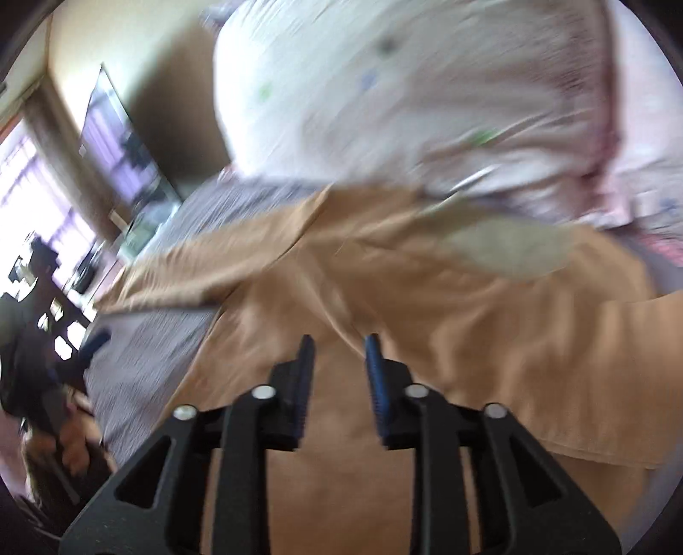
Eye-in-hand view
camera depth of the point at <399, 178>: 25.8 centimetres.
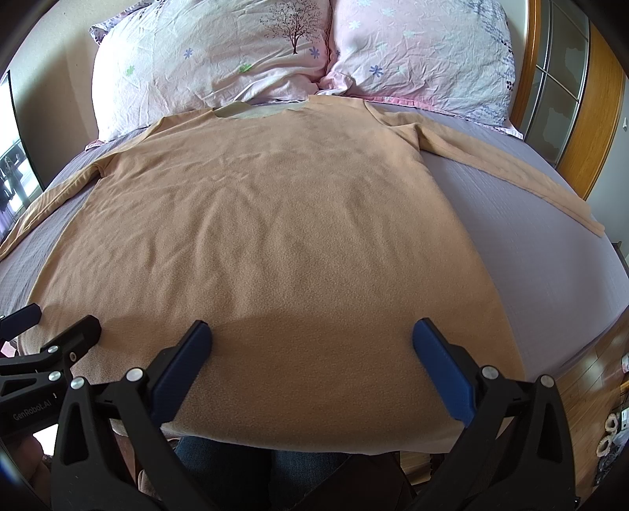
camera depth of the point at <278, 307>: 12.2 centimetres.
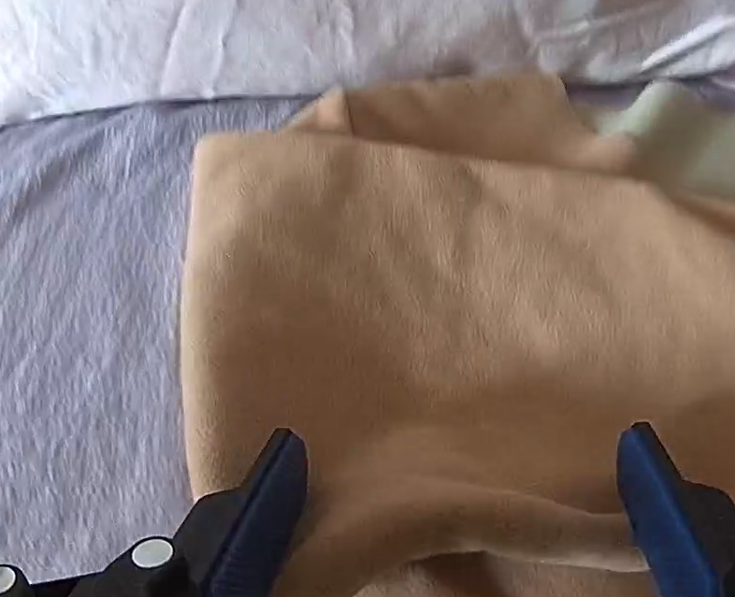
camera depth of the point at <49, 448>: 15.8 centimetres.
